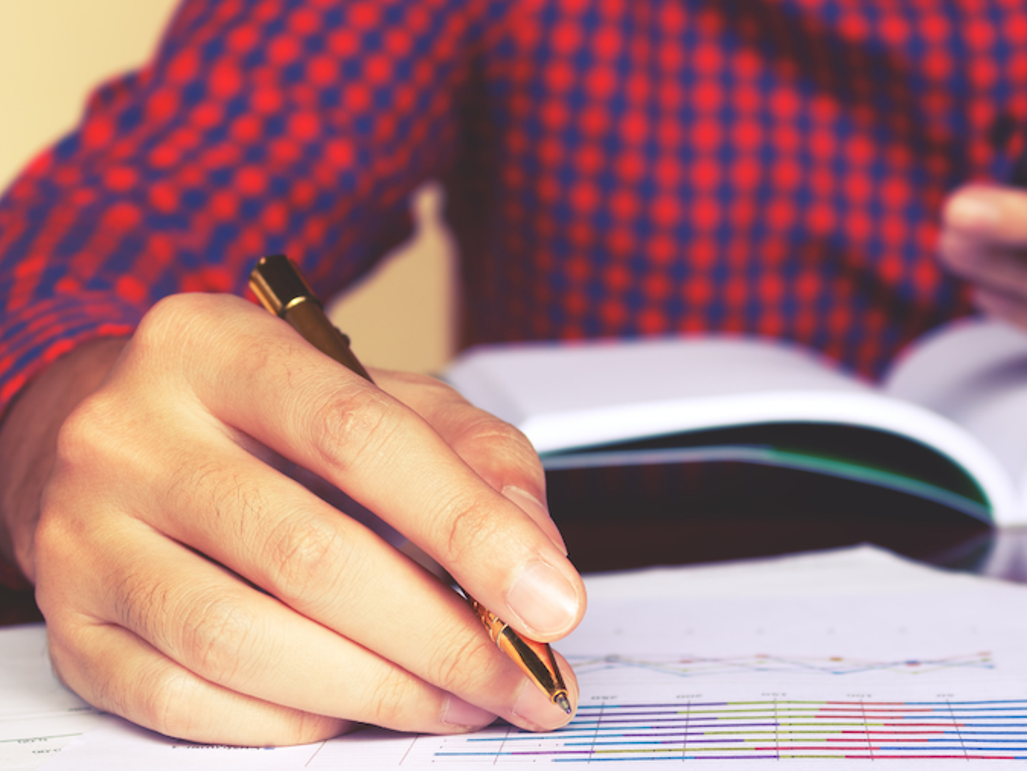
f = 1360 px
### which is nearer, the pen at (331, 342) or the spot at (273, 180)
the pen at (331, 342)

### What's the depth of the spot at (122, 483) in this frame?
24.8 centimeters

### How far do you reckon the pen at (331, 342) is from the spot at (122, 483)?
4.6 centimeters

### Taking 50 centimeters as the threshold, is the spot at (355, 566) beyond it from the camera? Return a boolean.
false

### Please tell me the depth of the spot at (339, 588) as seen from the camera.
23.5 centimeters

